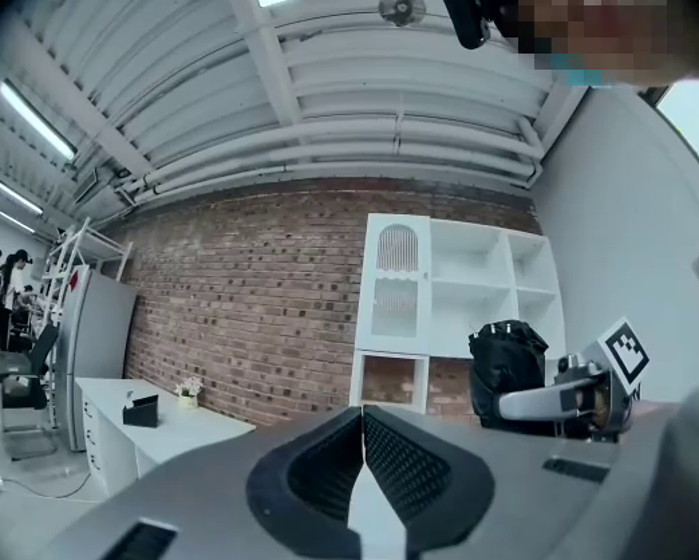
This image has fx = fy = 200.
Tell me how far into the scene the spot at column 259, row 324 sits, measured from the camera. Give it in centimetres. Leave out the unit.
119.2
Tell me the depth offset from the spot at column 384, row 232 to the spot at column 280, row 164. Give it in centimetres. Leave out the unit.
53.1
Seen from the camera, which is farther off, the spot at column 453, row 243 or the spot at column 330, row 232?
spot at column 330, row 232
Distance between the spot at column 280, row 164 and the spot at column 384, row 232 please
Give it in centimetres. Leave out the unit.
112.8
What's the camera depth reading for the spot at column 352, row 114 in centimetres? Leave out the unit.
137.1
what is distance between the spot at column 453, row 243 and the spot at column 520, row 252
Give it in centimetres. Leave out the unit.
43.0
